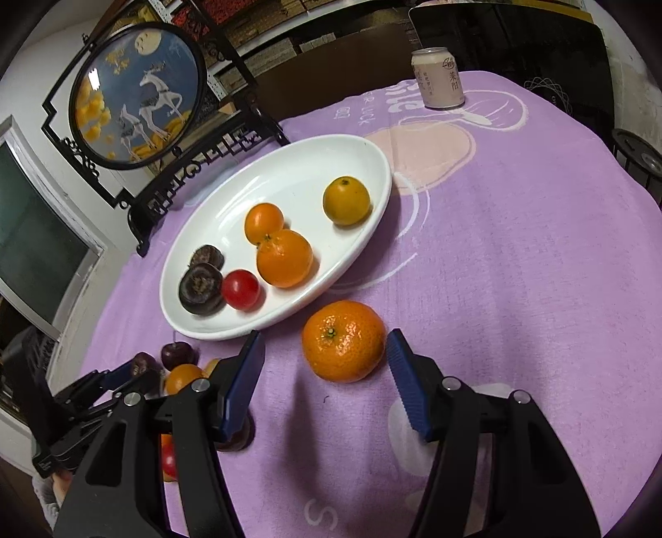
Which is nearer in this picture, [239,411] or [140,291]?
[239,411]

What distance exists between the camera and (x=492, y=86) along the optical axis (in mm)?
268

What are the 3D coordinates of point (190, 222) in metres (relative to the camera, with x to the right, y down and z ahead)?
(-0.177, -0.061, 0.291)

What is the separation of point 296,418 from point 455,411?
0.334 ft

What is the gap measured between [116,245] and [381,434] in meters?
1.50

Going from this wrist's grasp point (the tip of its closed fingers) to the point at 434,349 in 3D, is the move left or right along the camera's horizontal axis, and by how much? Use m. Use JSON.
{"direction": "right", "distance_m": 0.056}

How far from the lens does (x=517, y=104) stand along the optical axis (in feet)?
0.70

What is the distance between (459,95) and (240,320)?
0.38 m

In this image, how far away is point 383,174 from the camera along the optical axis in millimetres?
180

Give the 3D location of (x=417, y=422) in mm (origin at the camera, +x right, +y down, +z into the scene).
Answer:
(29, 50, 69)

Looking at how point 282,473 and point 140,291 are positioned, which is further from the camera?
point 140,291

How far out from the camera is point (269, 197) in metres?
0.29

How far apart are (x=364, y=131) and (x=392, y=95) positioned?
0.16 m

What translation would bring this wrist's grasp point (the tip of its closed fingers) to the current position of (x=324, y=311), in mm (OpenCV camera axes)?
(-3, -15, 4)

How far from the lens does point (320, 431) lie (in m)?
0.12

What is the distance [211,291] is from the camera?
0.644 ft

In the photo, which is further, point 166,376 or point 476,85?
point 476,85

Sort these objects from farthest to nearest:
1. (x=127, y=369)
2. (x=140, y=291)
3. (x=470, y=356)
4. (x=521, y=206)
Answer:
(x=140, y=291) → (x=127, y=369) → (x=521, y=206) → (x=470, y=356)

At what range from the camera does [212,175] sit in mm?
476

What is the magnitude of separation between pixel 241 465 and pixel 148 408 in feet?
0.33

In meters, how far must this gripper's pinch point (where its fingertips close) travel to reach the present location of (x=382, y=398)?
0.04

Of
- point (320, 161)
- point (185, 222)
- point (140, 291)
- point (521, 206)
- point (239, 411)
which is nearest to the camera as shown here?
point (239, 411)

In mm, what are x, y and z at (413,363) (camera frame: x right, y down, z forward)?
(32, 35, 88)

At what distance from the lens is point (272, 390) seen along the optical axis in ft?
0.49

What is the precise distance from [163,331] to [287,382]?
184mm

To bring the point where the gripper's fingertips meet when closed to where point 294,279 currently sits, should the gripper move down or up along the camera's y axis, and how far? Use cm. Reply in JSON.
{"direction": "up", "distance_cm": 3.0}

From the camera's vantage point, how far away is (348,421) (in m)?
0.12
